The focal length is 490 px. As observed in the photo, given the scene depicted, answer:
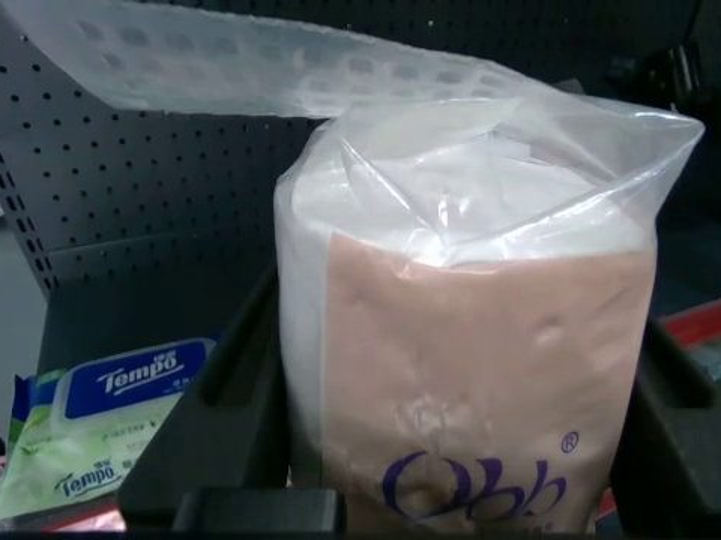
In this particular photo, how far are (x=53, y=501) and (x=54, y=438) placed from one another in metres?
0.05

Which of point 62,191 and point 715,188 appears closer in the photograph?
point 62,191

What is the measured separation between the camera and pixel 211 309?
56.2cm

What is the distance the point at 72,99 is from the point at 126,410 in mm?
315

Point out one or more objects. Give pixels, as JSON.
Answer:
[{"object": "brown roll pack", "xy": [476, 344]}, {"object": "beige pack", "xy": [476, 375]}]

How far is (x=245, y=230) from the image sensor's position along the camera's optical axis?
2.067 ft

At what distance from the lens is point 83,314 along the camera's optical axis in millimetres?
547

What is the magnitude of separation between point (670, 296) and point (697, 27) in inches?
16.97

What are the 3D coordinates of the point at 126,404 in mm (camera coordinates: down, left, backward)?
(109, 188, -408)

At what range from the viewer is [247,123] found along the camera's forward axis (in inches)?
22.23

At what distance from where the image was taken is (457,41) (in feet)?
1.96

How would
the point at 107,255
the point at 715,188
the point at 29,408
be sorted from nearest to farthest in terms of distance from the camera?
the point at 29,408
the point at 107,255
the point at 715,188

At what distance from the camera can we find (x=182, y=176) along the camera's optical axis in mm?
577

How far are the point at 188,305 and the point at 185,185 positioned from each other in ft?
0.46

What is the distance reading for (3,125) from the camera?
1.642ft

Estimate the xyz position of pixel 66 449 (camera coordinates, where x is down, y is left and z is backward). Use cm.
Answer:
(12.7, 20.7, -35.8)

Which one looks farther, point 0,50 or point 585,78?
point 585,78

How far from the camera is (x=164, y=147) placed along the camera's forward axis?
55.6 cm
